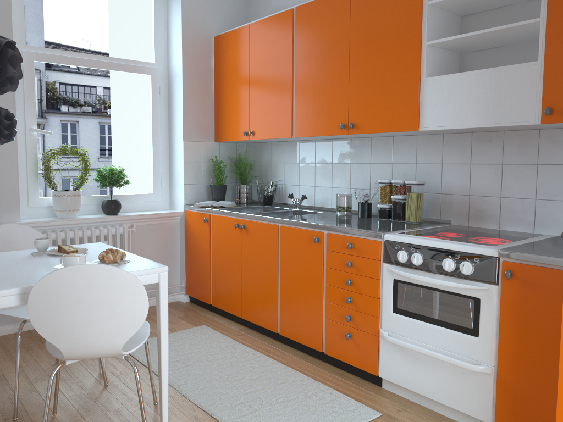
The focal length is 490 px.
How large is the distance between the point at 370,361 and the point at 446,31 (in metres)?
1.92

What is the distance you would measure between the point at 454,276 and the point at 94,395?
1.93 meters

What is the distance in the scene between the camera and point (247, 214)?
11.5 ft

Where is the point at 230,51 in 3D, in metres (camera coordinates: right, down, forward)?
(-0.31, -1.30, 4.11)

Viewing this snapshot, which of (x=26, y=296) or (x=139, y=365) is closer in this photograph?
(x=26, y=296)

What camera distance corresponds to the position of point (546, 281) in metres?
1.96

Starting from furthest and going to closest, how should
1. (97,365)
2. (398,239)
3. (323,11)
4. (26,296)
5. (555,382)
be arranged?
(323,11) → (97,365) → (398,239) → (555,382) → (26,296)

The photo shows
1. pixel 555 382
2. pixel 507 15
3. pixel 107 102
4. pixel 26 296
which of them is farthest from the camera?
pixel 107 102

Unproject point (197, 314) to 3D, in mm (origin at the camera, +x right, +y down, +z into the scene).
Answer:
(-568, 884, 3968)

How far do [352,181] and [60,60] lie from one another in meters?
2.41

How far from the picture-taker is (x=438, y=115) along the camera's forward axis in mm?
2648

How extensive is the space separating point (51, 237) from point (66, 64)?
135 centimetres

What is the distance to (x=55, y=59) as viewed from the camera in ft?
12.2

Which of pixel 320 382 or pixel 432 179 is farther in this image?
pixel 432 179

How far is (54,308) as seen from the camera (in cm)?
180

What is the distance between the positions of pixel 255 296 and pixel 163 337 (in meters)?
1.36

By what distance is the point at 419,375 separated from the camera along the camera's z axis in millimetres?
2448

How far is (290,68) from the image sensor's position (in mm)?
3534

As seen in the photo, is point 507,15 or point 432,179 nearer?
point 507,15

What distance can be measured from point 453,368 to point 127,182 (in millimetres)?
2798

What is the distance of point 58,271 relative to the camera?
174 cm

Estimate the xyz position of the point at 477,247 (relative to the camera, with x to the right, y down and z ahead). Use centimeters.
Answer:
(94, 19, 218)

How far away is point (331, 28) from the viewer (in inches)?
126
